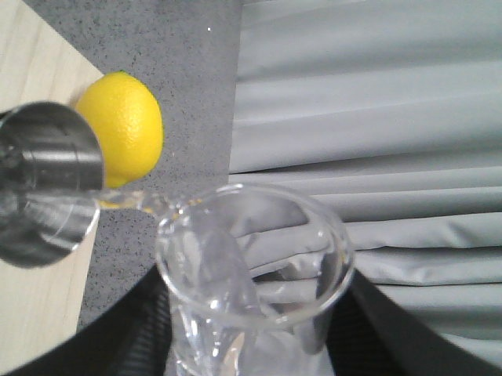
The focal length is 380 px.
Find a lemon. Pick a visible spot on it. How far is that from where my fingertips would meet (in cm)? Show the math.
Where the fingertips would meet: pixel (256, 284), depth ≈ 11.7 cm
Lemon: pixel (119, 107), depth ≈ 27.4 cm
Ahead = object depth - fingertip depth = 27.4 - 11.7 = 15.7 cm
Right of the fingertips ≈ -9.6 cm
Down from the fingertips ≈ -8.3 cm
Straight-line distance = √(ahead² + right² + down²) = √(15.7² + (-9.6)² + (-8.3)²) = 20.2 cm
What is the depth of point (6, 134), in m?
0.10
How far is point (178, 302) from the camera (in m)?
0.09
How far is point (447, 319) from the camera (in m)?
0.51
